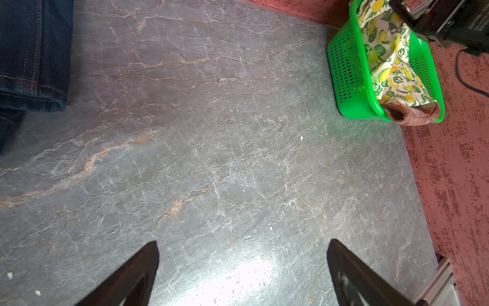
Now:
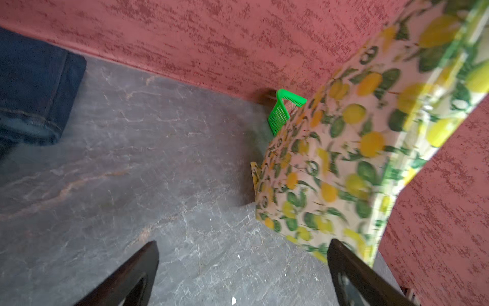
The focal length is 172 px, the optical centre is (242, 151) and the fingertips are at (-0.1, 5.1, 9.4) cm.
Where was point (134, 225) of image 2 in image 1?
[164, 199]
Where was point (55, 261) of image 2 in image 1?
[95, 235]
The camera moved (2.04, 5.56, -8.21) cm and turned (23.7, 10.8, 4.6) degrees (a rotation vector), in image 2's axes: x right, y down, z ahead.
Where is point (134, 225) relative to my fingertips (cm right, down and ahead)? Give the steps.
Same point in image 1: (164, 199)
Lens distortion: small
Corrected for the turn = (164, 199) rotated by (-23.7, -10.8, -4.6) degrees = (100, 318)
Shift in y = 318 - 225 = 93 px
Pixels from centre = 318 - 151 = 167 px
Depth = (focal length * move down - pixels from centre * move ahead) / shift = (172 * 5.56 - 167 * (-8.21)) / 93 = (956.32 - (-1371.07)) / 93 = 2327.39 / 93 = 25.0 cm
Right of the camera ≈ -15.8 cm
Down from the camera ≈ 10.1 cm
Offset = (right, down, depth) - fingertips = (-15.8, 10.1, 25.0) - (-0.1, 5.1, 9.4) = (-15.7, 5.0, 15.6) cm
Between the fingers? no
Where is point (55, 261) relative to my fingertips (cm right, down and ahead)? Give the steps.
Same point in image 1: (95, 235)
Lens distortion: small
Corrected for the turn = (95, 235) rotated by (-23.7, -10.8, -4.6) degrees = (-61, 434)
Shift in y = 434 - 261 = 173 px
Pixels from centre = 434 - 151 = 283 px
Depth = (focal length * move down - pixels from centre * move ahead) / shift = (172 * 5.56 - 283 * (-8.21)) / 173 = (956.32 - (-2323.43)) / 173 = 3279.75 / 173 = 19.0 cm
Right of the camera ≈ -20.8 cm
Down from the camera ≈ 11.3 cm
Offset = (right, down, depth) - fingertips = (-20.8, 11.3, 19.0) - (-0.1, 5.1, 9.4) = (-20.7, 6.2, 9.6) cm
Between the fingers? no
